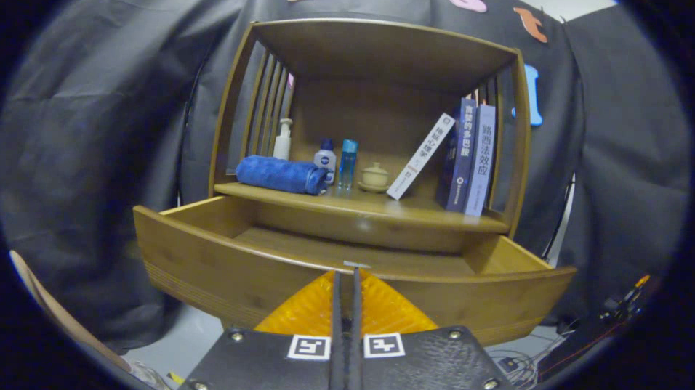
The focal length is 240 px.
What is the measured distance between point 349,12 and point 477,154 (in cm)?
83.5

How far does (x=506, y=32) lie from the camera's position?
2.166ft

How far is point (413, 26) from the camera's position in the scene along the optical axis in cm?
32.1

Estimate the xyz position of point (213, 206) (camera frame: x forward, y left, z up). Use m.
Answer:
(0.346, 0.218, -0.025)

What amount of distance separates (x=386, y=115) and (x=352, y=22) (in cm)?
37.1

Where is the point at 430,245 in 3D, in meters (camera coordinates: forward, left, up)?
(0.483, -0.177, -0.128)

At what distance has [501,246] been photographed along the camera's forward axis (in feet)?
1.094

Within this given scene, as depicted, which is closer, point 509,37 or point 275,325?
point 275,325

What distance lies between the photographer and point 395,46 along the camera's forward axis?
405 mm

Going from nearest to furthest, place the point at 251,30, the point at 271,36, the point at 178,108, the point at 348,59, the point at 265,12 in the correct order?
1. the point at 251,30
2. the point at 271,36
3. the point at 348,59
4. the point at 178,108
5. the point at 265,12

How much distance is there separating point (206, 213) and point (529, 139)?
554 millimetres

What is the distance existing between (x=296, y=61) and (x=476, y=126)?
0.491 meters

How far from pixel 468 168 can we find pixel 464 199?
72 millimetres

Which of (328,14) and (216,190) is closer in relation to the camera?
(216,190)

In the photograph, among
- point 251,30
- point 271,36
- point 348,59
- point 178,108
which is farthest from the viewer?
point 178,108

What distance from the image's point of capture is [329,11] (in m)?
0.688

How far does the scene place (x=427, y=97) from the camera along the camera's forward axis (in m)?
0.654

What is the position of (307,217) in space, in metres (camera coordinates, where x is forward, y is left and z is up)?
(0.484, 0.083, -0.054)

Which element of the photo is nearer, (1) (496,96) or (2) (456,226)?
(2) (456,226)

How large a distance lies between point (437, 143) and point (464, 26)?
770 millimetres

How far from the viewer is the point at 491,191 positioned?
1.394ft

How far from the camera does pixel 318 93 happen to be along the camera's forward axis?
2.249 ft

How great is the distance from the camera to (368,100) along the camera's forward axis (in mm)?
673
